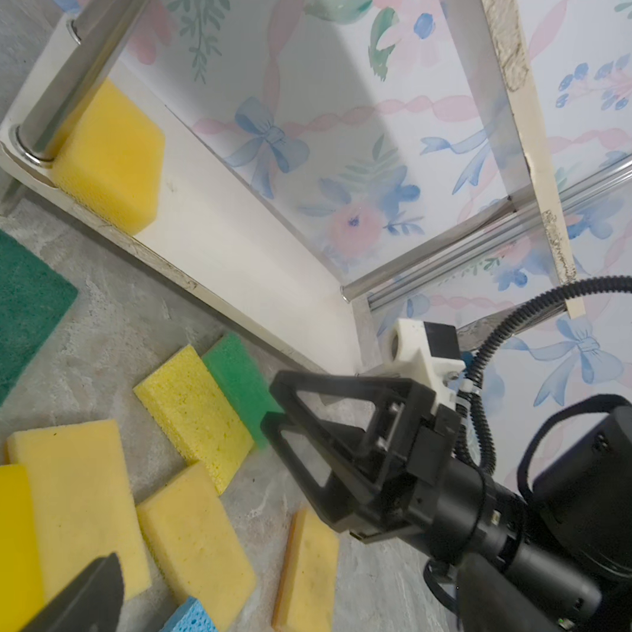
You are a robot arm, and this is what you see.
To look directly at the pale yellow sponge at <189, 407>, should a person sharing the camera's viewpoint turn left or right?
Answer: Left.
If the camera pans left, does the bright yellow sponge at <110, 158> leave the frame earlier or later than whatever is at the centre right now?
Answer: Later.
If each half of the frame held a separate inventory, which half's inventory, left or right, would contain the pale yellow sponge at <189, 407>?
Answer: Left.
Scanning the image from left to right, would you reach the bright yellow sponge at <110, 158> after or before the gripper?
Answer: Before.
